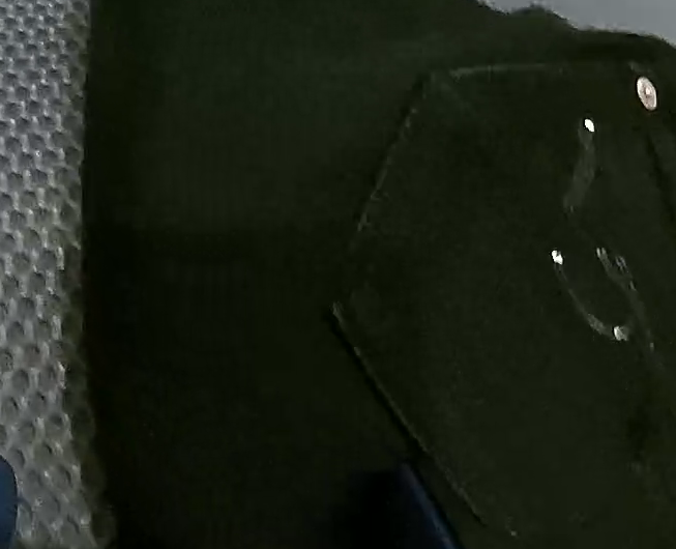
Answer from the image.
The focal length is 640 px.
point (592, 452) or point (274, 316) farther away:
point (592, 452)
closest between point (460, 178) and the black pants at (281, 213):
the black pants at (281, 213)
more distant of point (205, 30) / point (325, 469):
point (205, 30)
